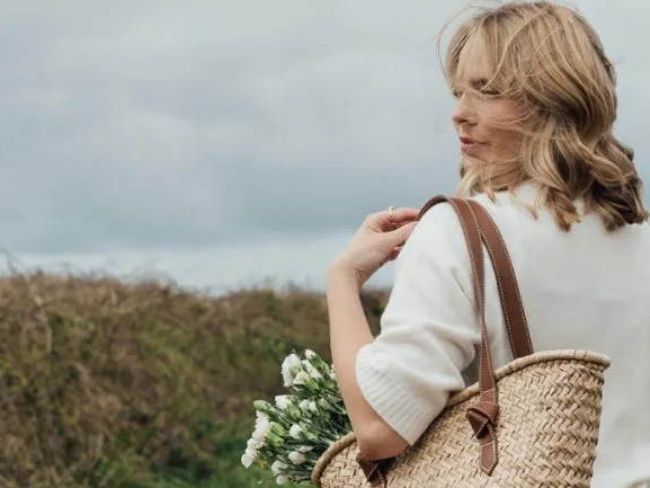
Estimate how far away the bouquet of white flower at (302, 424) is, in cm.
314.8
